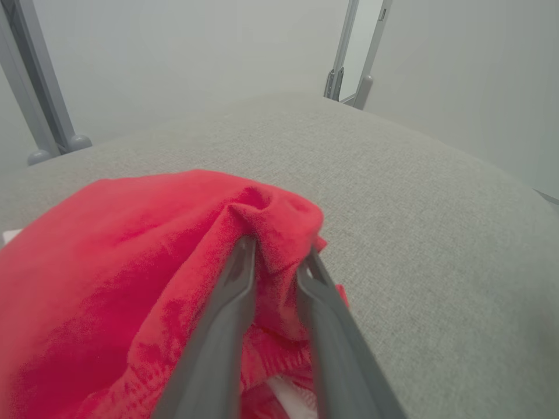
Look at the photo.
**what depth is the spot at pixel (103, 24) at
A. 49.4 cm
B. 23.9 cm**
A

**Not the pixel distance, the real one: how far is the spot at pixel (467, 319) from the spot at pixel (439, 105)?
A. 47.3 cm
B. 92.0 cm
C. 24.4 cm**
B

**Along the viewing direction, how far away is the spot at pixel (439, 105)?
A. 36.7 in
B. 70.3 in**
A

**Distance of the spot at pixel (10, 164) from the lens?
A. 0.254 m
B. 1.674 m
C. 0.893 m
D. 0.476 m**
D

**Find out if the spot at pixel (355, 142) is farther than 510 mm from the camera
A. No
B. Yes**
A

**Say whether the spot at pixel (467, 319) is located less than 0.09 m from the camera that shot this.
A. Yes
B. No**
B

